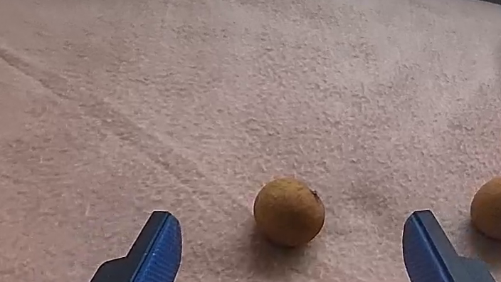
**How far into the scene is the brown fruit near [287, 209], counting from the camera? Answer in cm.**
Approximately 14.5 centimeters.

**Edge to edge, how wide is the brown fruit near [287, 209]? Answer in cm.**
Approximately 2.5 centimeters.

